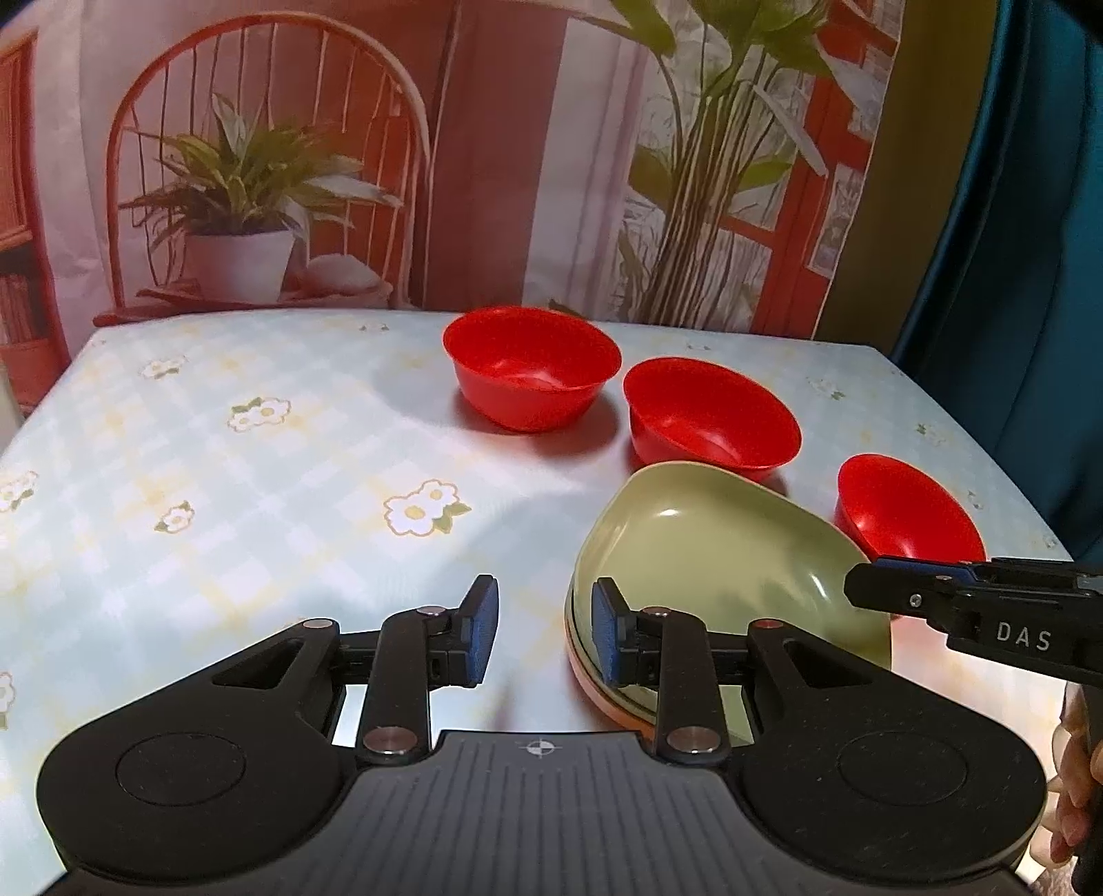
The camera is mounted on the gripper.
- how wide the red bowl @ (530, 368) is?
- 10.6 centimetres
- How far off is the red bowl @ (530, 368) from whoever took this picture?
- 37.9 centimetres
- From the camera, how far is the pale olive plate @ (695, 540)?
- 22.3 centimetres
